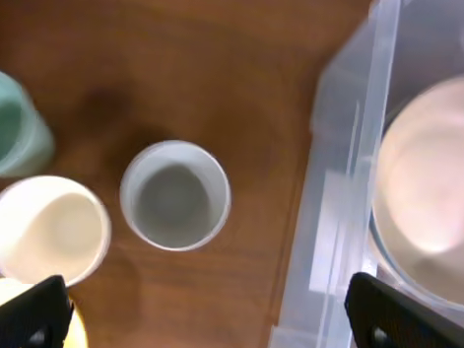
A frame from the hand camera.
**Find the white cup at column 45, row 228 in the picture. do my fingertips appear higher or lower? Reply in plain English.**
In the picture, the fingertips appear lower than the white cup at column 45, row 228.

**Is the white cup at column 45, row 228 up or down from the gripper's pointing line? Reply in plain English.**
In the gripper frame, the vertical direction toward the white cup at column 45, row 228 is down.

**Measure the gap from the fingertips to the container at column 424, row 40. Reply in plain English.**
From the fingertips, the distance to the container at column 424, row 40 comes to 11.8 inches.

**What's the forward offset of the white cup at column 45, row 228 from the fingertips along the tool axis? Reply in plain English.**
The fingertips would draw even with the white cup at column 45, row 228 after a forward move of 6.6 inches.

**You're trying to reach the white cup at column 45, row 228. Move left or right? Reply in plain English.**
To reach the white cup at column 45, row 228, the hand has to go left.

